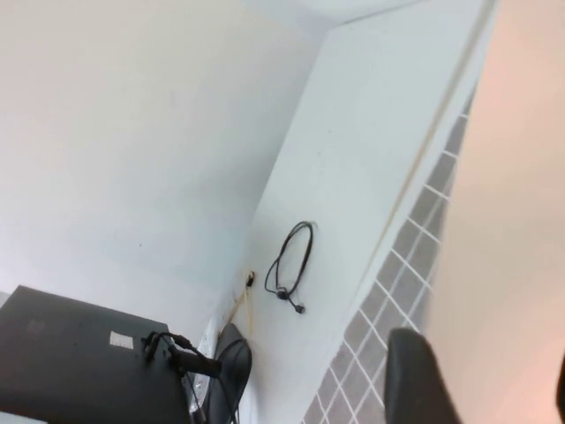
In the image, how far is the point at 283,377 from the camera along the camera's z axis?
2.487 ft

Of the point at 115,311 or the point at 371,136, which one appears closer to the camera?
the point at 371,136

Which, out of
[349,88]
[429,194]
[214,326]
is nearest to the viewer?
[429,194]

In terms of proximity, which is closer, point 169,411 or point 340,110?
point 169,411

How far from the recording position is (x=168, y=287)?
1.605 meters

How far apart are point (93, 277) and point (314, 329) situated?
1022mm

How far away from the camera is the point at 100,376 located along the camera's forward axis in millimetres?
795

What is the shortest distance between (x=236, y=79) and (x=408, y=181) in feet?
2.825

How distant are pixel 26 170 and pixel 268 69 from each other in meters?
0.676

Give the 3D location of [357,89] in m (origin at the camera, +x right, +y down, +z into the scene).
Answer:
(0.126, -0.219, 0.878)

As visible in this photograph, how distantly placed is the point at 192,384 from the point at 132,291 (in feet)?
2.161

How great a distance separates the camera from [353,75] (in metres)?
0.920

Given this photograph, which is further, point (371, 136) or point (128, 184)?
point (128, 184)

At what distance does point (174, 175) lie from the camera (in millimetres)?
1461

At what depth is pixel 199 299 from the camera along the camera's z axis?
5.373ft

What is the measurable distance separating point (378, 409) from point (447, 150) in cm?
27.0

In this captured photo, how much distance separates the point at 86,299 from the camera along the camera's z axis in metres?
1.582

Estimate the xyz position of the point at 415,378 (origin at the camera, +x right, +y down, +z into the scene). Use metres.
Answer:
(0.023, 0.026, 0.092)

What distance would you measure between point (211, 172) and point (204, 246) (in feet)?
0.756

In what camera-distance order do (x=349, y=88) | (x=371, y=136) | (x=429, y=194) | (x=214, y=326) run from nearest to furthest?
(x=429, y=194)
(x=371, y=136)
(x=349, y=88)
(x=214, y=326)

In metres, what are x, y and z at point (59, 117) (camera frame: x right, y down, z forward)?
(-0.554, -0.267, 1.352)

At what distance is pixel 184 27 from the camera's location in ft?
4.303

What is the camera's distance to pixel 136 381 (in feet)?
2.702
